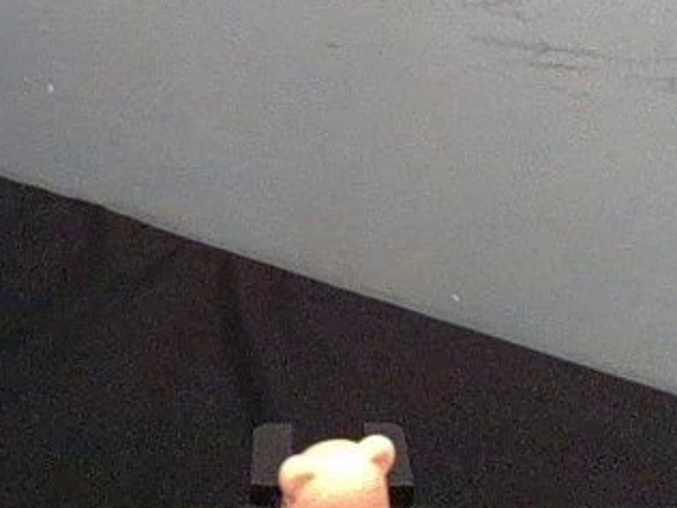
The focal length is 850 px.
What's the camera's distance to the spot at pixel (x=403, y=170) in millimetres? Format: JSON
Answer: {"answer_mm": 452}
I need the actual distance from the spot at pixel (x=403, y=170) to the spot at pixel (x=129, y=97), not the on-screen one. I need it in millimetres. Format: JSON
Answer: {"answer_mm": 183}
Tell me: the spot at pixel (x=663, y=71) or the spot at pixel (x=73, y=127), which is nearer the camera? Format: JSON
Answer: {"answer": "spot at pixel (x=663, y=71)"}
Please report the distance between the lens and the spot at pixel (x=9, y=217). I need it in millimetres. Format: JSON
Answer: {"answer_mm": 542}
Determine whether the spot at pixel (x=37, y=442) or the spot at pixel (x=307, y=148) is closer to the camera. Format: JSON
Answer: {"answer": "spot at pixel (x=37, y=442)"}
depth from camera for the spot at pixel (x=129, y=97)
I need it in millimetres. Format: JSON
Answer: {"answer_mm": 513}
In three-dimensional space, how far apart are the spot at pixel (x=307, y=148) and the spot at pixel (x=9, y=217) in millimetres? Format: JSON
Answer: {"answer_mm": 213}
